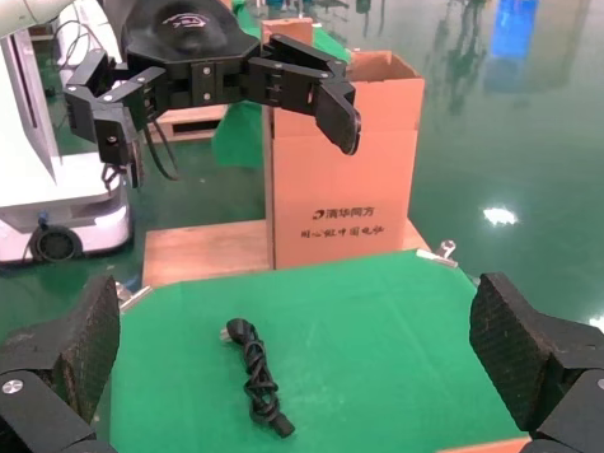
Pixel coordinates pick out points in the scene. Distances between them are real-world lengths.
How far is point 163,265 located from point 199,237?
229 millimetres

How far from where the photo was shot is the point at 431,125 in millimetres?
3176

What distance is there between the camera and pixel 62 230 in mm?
2149

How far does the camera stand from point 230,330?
32.24 inches

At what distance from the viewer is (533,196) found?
247.9 cm

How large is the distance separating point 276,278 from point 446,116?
2564mm

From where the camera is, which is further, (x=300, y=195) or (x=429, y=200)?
(x=429, y=200)

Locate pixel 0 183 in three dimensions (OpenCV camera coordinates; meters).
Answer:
(-1.163, -0.165, 2.070)

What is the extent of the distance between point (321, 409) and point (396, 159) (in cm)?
99.3

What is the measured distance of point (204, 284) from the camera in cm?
93.6

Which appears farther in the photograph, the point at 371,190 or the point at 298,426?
the point at 371,190

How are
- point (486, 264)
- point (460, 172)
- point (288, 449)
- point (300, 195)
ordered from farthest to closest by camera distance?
point (460, 172) → point (486, 264) → point (300, 195) → point (288, 449)

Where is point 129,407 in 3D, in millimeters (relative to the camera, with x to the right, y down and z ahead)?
(-229, 240, 705)

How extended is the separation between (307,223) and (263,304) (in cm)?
76.6

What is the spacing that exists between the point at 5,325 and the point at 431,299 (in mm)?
1635

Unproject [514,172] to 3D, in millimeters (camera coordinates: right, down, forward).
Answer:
(987, -248, 2686)

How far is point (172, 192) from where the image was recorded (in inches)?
106.65

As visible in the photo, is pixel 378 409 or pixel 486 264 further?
pixel 486 264

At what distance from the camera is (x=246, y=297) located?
911mm

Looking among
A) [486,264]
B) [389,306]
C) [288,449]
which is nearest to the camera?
[288,449]

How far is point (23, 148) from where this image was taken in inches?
80.35

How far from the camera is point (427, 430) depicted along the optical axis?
0.672 m

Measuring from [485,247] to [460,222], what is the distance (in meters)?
0.185
